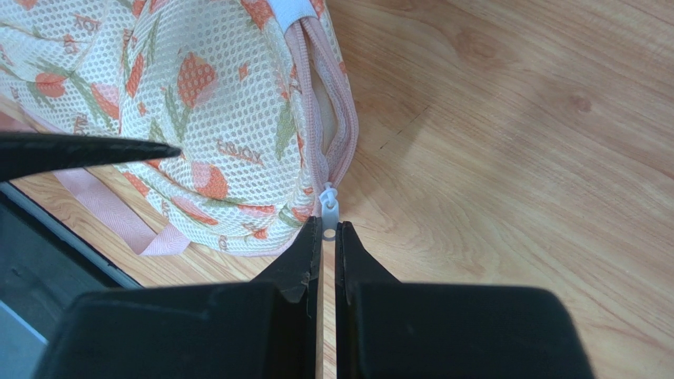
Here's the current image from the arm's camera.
Query: What's the distance from my viewpoint to the point at 198,190? (Unit: mm)
Result: 171
Query: Say whether the point at 327,214 is located less than 80 millimetres from the camera that shot this. Answer yes or no.
Result: No.
Query: Is the point at 564,134 less than 300 millimetres from the camera? Answer yes or no.
Result: Yes.
Query: Given the point at 612,256 and the point at 217,242, return the one closer to the camera.
Result: point at 612,256
